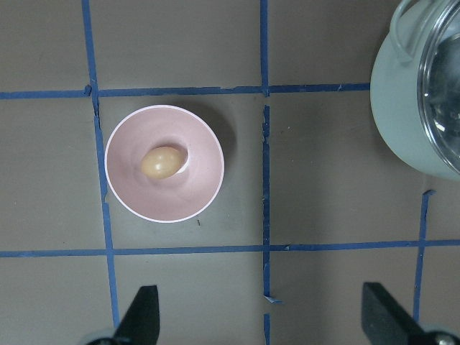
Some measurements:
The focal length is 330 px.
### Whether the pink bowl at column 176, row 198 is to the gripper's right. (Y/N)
N

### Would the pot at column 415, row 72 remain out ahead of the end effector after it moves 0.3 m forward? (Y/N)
N

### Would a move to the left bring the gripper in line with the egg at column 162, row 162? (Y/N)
Y

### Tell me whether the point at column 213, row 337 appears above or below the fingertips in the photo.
Below

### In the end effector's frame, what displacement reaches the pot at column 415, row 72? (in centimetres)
Right 18.0 cm, up 14.3 cm, forward 20.2 cm

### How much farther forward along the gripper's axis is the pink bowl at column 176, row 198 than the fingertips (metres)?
0.307 m

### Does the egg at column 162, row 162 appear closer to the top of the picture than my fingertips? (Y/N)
Y

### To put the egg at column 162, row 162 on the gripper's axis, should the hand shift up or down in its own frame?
Up

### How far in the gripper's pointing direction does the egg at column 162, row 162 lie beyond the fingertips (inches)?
11.5 in

